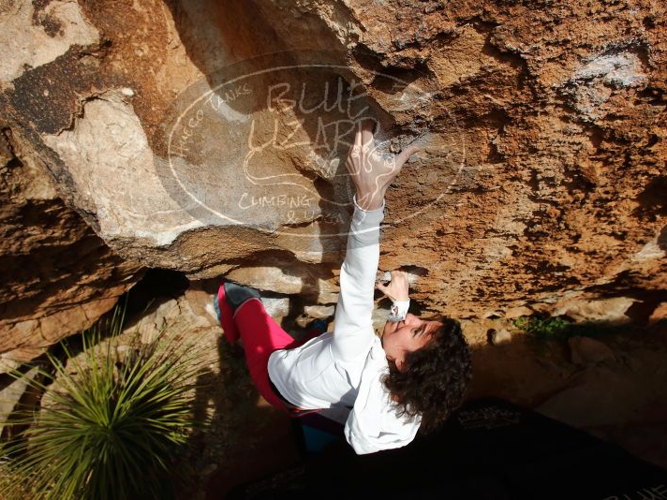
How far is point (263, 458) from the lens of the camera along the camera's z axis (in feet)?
8.61

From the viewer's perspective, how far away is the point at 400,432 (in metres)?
1.53

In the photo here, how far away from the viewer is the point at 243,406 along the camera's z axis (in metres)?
2.71

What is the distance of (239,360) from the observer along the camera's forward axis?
2.78 m

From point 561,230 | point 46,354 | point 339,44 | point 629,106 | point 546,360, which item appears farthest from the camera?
point 546,360

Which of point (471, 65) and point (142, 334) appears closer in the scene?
point (471, 65)

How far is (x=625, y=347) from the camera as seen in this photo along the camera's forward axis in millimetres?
2987

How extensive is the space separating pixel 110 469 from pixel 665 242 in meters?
3.05

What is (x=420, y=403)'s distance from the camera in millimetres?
1497

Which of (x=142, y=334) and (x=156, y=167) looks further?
(x=142, y=334)

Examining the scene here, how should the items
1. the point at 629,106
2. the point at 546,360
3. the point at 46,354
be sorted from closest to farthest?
the point at 629,106
the point at 46,354
the point at 546,360

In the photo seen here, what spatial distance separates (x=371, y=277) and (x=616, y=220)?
115 centimetres

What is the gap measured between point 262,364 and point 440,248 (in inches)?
41.3

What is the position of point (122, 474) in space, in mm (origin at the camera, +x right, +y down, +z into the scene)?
(-1117, 1185, 2170)

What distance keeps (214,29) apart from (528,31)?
0.82 m

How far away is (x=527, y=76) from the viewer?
43.3 inches

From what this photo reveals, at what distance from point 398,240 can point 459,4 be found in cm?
95

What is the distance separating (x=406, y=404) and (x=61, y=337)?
1.94 metres

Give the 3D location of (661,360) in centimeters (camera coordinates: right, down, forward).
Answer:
(224, 75, 295)

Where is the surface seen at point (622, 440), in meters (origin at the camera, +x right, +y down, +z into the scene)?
(1.78, 1.17, 2.66)

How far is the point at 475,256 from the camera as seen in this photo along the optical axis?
192cm

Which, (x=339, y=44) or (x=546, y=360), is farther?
(x=546, y=360)

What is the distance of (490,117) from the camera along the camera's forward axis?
122 centimetres
